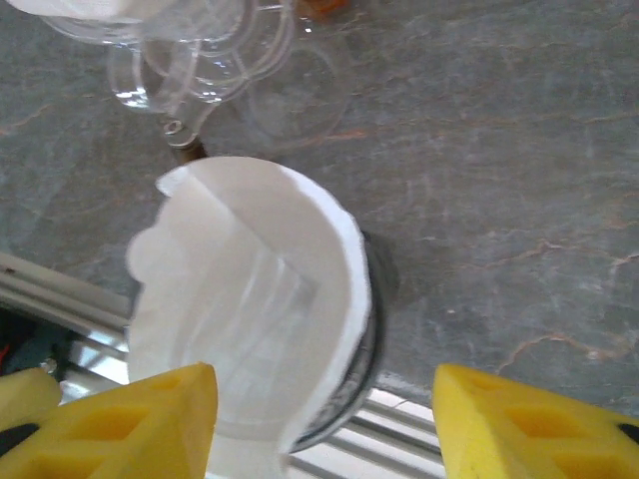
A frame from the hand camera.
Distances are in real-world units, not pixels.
Report the point-to-point distance between the point at (99, 193) and the point at (18, 281). Answer: 0.136 metres
What's the camera's distance to the point at (18, 281)? Answer: 0.402 metres
Determine the distance from the point at (407, 174) to the point at (611, 202). Answer: 0.139 metres
What is the depth value of the point at (427, 61)? Answer: 0.299 metres
Out of the point at (535, 185) and the point at (99, 193), which is closer in? Answer: the point at (535, 185)
